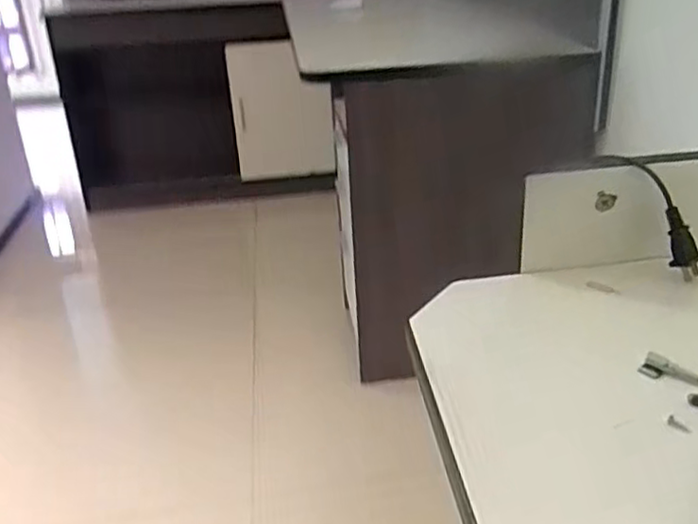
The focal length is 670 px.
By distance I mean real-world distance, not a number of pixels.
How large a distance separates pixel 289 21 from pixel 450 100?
855 millimetres

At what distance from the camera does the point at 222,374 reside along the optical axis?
2360 mm

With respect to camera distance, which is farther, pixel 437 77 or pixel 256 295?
pixel 256 295

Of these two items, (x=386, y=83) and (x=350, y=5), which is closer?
(x=386, y=83)

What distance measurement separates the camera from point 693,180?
0.524m

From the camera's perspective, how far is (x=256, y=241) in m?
2.015

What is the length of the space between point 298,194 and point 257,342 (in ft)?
1.779

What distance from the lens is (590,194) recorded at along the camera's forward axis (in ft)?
1.754

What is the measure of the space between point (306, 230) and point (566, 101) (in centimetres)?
89.5

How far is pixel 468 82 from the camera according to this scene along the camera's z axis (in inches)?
50.14

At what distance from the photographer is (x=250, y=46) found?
6.925 ft

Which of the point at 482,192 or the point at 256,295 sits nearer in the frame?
the point at 482,192

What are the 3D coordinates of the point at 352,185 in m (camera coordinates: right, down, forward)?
(0.009, -0.186, 1.613)

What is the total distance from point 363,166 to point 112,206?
1.026m

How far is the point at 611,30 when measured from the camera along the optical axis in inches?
46.93

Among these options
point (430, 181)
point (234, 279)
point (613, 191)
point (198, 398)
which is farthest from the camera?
point (198, 398)

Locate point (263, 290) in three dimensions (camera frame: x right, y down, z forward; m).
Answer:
(-0.252, 0.081, 1.995)

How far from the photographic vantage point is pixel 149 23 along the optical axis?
200.0 cm

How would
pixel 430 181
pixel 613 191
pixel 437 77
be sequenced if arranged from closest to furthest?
pixel 613 191
pixel 437 77
pixel 430 181

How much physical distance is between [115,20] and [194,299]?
0.898 metres

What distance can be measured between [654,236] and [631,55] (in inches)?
38.96

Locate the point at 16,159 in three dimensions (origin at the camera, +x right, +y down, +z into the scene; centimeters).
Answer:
(-124.8, -38.9, 253.3)

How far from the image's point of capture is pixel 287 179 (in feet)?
7.504
